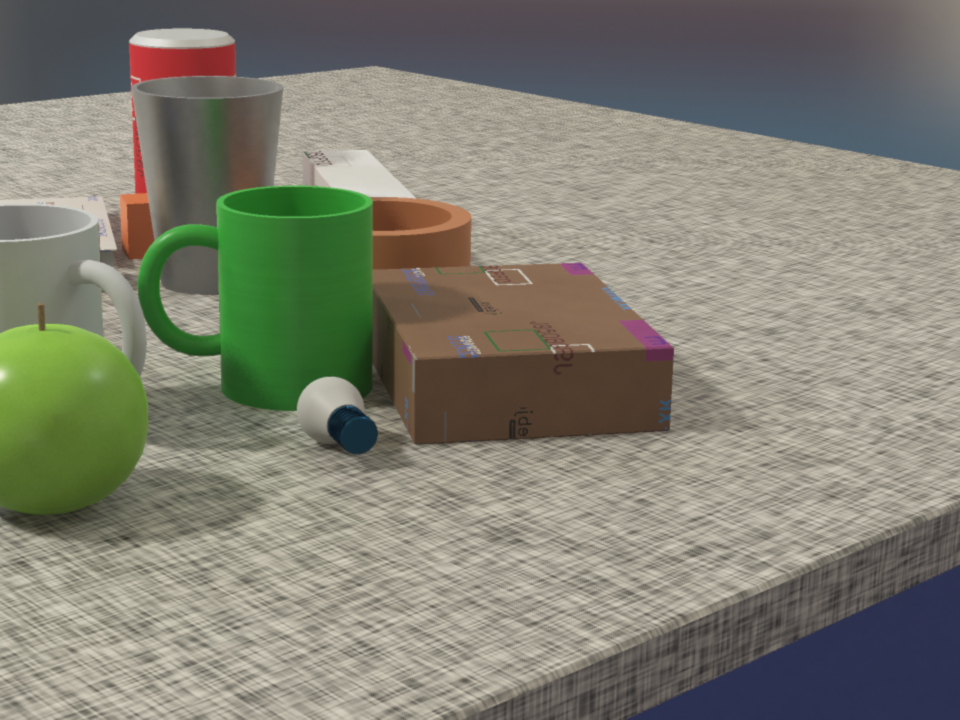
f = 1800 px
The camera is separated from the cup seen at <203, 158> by 97.2 cm.
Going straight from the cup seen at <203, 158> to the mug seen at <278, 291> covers 20.0 cm.
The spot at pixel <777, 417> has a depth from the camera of 81.8 cm.
